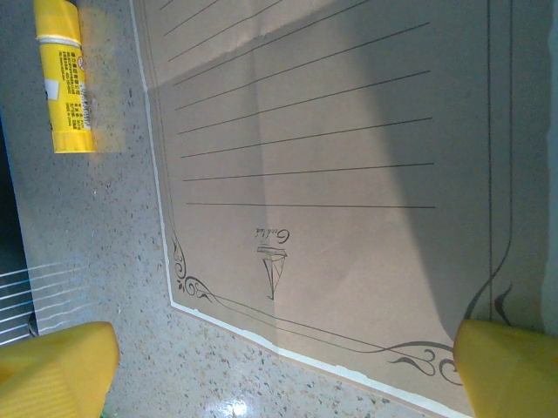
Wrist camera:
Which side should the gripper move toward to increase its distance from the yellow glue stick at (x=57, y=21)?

right

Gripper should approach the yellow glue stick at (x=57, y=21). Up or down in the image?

up

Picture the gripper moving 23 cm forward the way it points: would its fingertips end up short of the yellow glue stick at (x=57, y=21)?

no

